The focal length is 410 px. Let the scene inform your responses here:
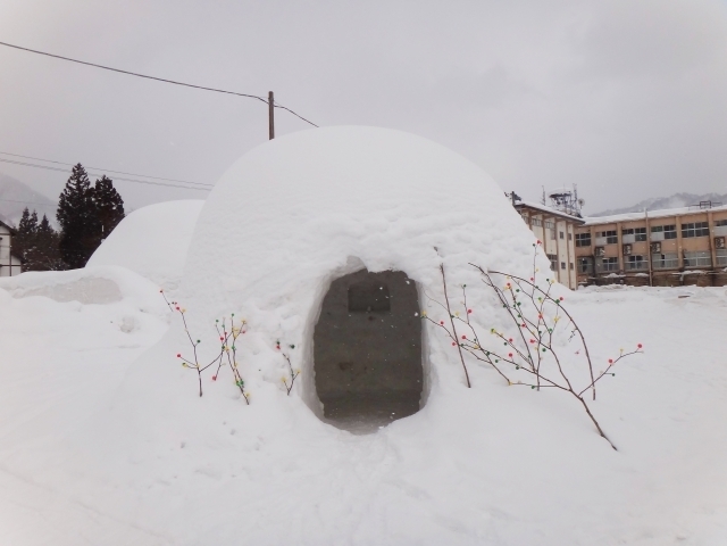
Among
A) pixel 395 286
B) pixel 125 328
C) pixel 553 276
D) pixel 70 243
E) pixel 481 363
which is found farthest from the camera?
pixel 70 243

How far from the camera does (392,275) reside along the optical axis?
7.59m

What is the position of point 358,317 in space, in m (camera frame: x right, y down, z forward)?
(-0.10, 0.86, 7.89)

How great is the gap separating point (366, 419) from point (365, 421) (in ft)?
0.50

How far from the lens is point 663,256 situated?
17203mm

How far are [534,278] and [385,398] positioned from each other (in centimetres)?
351

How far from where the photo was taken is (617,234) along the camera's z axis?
78.0ft

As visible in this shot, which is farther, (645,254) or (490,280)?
(645,254)

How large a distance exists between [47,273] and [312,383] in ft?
38.1

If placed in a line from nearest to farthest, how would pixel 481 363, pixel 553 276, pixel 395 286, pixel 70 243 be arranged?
pixel 481 363, pixel 553 276, pixel 395 286, pixel 70 243

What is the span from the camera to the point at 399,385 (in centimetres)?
772

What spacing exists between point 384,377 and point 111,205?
2167 centimetres

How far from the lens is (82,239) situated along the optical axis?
21.4 meters

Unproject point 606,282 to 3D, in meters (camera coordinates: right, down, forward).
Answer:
(14.22, 0.57, 24.23)

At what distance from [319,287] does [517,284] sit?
2165 mm

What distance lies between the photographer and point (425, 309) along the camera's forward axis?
4387 millimetres

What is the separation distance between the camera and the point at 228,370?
4141 millimetres

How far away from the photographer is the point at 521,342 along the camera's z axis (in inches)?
171

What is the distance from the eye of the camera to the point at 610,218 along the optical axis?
23844 millimetres

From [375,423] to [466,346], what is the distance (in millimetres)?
1814

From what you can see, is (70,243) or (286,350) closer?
(286,350)

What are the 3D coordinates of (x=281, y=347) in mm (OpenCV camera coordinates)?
(-834, 754, 4188)

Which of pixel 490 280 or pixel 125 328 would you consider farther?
pixel 125 328
